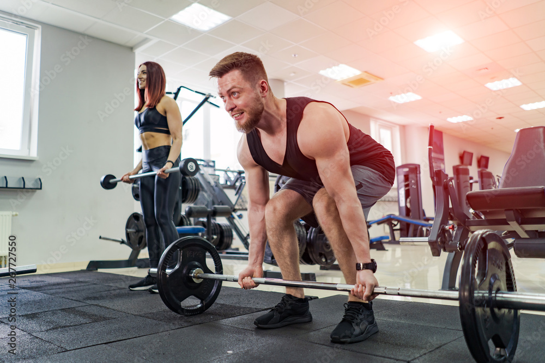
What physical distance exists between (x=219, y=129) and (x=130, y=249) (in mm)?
2668

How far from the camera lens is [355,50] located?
4887mm

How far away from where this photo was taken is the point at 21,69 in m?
3.99

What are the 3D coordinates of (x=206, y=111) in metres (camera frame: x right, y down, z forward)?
(-1.07, -1.13, 6.20)

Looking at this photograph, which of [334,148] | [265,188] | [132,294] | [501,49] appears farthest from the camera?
[501,49]

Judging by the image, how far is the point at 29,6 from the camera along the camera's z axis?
374 cm

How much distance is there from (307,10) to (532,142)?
2508mm

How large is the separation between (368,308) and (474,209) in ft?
3.64

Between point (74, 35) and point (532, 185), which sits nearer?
point (532, 185)

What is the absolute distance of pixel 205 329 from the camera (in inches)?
55.1

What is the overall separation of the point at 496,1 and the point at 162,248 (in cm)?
392

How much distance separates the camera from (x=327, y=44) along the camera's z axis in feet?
15.5

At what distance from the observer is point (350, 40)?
15.1 ft

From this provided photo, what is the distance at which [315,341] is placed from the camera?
123cm

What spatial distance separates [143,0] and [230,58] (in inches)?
114

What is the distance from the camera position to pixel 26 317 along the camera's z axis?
5.38ft

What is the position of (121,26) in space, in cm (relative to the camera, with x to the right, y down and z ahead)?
(-164, -168, 416)

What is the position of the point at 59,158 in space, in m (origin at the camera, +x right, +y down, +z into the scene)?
(-2.24, -0.25, 4.04)

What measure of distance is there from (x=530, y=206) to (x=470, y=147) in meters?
10.3

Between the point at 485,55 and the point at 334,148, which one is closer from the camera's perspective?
the point at 334,148

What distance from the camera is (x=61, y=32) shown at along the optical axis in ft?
13.7

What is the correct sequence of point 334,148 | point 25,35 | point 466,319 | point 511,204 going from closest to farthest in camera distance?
1. point 466,319
2. point 334,148
3. point 511,204
4. point 25,35

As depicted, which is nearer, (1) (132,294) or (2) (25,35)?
(1) (132,294)
